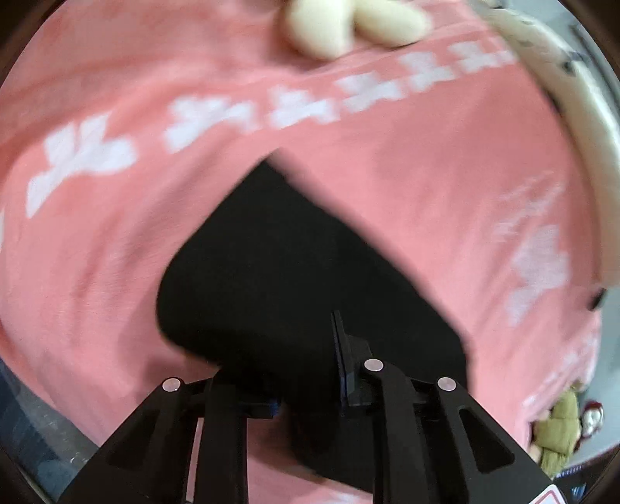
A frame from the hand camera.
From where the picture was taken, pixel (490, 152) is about 354mm away.
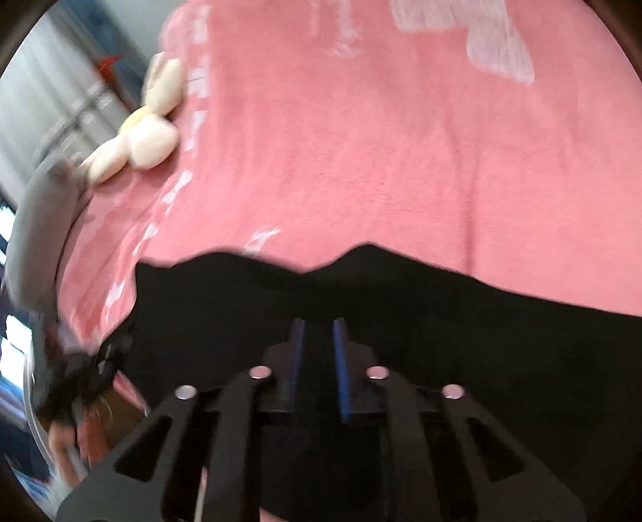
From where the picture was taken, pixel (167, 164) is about 551mm away.
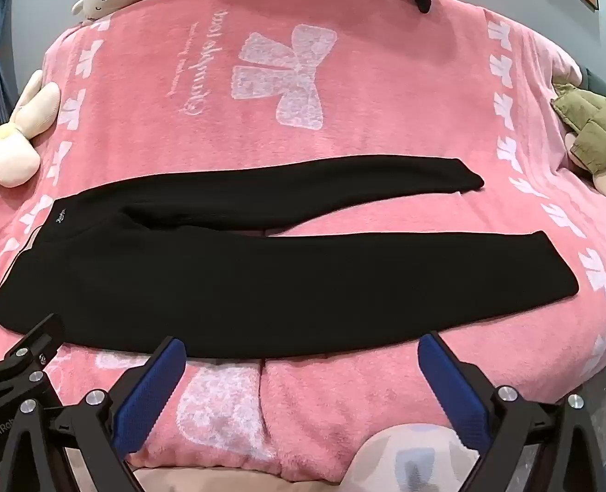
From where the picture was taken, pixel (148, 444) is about 184mm away.
